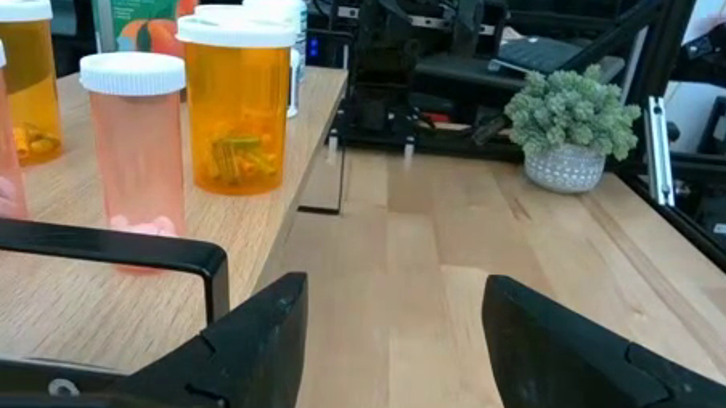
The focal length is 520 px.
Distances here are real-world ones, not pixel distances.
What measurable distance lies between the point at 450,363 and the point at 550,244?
0.794ft

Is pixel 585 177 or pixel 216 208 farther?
pixel 585 177

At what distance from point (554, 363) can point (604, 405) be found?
1.2 centimetres

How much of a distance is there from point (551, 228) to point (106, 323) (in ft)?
1.74

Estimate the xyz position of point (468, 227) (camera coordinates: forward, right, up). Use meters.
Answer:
(0.557, 0.112, -0.025)

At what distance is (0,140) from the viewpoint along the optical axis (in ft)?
0.52

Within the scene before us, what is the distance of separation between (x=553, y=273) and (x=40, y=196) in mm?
419

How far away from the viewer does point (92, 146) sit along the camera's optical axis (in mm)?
248

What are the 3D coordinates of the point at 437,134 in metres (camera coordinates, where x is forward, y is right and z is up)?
(0.790, 0.112, 0.105)

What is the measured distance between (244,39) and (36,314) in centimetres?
11.7

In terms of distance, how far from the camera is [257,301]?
91 millimetres

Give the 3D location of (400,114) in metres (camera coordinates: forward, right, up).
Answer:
(0.780, 0.056, 0.133)

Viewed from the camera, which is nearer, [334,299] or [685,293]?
[334,299]

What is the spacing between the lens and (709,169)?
781 mm

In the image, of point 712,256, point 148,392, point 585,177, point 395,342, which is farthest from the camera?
point 585,177

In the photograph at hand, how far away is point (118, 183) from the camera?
0.505ft

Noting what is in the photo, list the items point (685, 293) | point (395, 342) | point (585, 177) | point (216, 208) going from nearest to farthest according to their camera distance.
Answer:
point (216, 208), point (395, 342), point (685, 293), point (585, 177)

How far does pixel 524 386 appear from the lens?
3.38 inches

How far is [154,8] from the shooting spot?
309mm

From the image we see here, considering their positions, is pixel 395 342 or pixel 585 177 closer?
pixel 395 342

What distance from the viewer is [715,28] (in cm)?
89.3

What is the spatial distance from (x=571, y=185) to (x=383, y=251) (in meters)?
0.31

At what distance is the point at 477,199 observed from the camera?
2.084 ft
